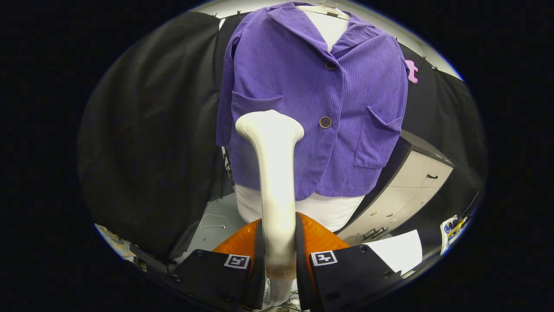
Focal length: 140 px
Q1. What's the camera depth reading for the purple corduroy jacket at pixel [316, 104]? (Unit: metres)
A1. About 0.236 m from the camera.

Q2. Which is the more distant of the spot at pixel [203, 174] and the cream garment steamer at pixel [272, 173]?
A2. That's the spot at pixel [203, 174].

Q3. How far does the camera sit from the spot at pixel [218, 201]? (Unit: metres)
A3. 1.374 m or so.

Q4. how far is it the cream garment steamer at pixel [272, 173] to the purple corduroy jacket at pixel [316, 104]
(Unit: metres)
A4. About 0.185 m, straight-line.

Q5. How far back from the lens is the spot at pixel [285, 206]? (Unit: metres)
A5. That's 0.118 m.

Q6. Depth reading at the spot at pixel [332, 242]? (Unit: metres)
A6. Depth: 0.082 m.

